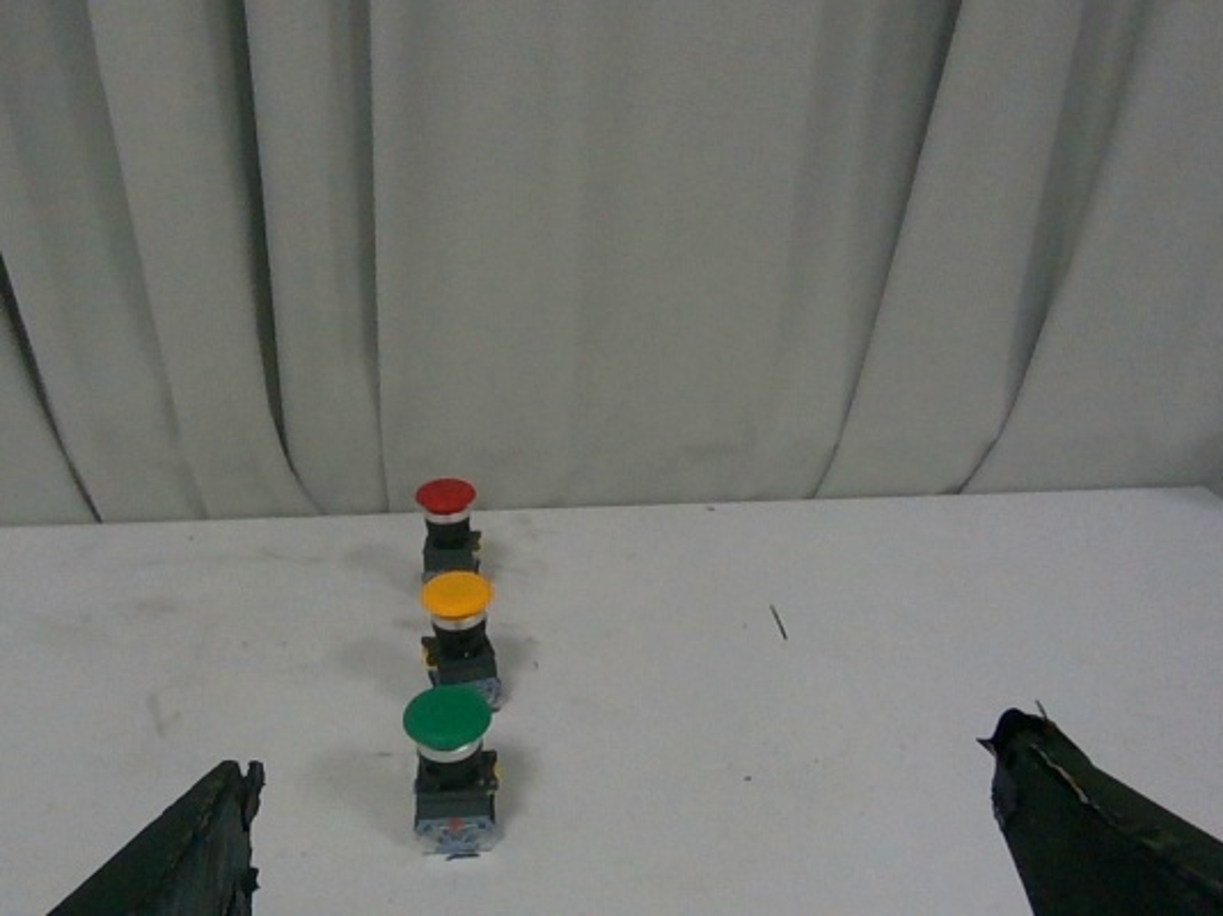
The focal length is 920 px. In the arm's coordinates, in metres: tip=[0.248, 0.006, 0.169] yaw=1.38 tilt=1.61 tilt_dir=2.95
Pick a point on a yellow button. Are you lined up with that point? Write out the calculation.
Yellow button: at (456, 626)
Going straight down, the gripper lands: below the image
Gap right in the image ≈ -0.045 m
Gap up in the image ≈ 0.326 m
Image right, in the arm's axes = (cos(yaw), sin(yaw)) = (cos(1.38), sin(1.38)) = (0.190, 0.982)
Image up, in the arm's axes = (-sin(yaw), cos(yaw)) = (-0.982, 0.190)
Move = gap right · image right + gap up · image up = -0.045 · (0.190, 0.982) + 0.326 · (-0.982, 0.190) = (-0.329, 0.018) m
Target = tip + move = (0.248, 0.006) + (-0.329, 0.018) = (-0.081, 0.024) m
Distance to move = √((-0.329)² + 0.018²) = 0.329 m
Lined up (within 0.02 m)? 0.329 ≥ 0.02, so no
